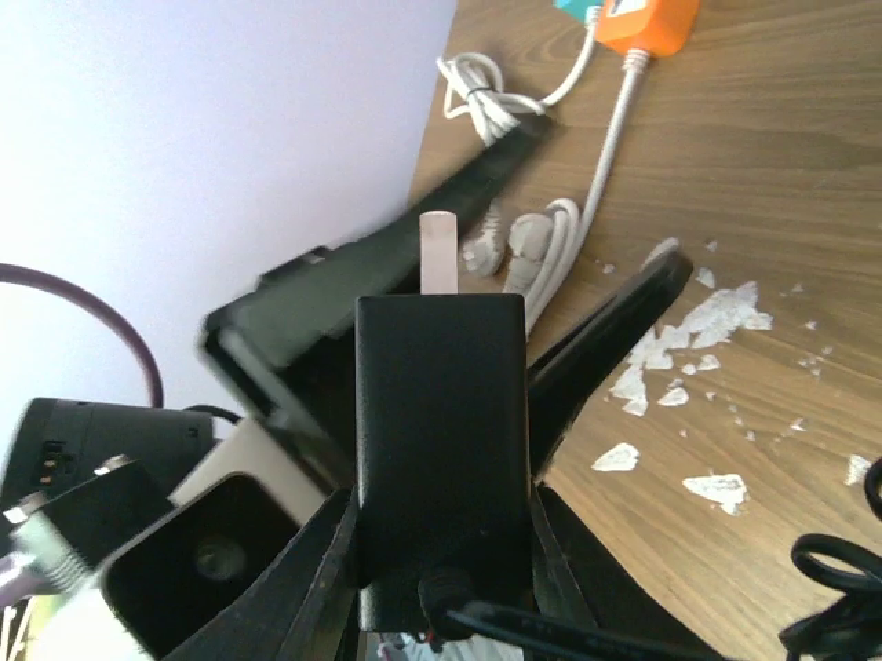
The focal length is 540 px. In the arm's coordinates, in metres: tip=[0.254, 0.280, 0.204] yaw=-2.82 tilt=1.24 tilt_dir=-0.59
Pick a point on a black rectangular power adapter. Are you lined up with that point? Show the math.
Black rectangular power adapter: pixel (438, 358)
Spot straight below the gripper: (445, 517)
Offset right in the picture ≈ 0.015 m
Offset up in the picture ≈ 0.023 m
Picture right, in the arm's axes = (cos(yaw), sin(yaw)) = (cos(-2.82), sin(-2.82)) = (-0.949, -0.316)
Picture up, in the arm's axes = (-sin(yaw), cos(yaw)) = (0.316, -0.949)
Move = offset right * picture right + offset up * picture up = 0.015 * (-0.949, -0.316) + 0.023 * (0.316, -0.949) = (-0.007, -0.027) m
New position = tip + move = (0.254, 0.280) + (-0.007, -0.027) = (0.247, 0.253) m
Distance to move = sqrt((-0.007)^2 + (-0.027)^2) = 0.028 m
Lined up (within 0.02 m)? 0.028 >= 0.02, so no
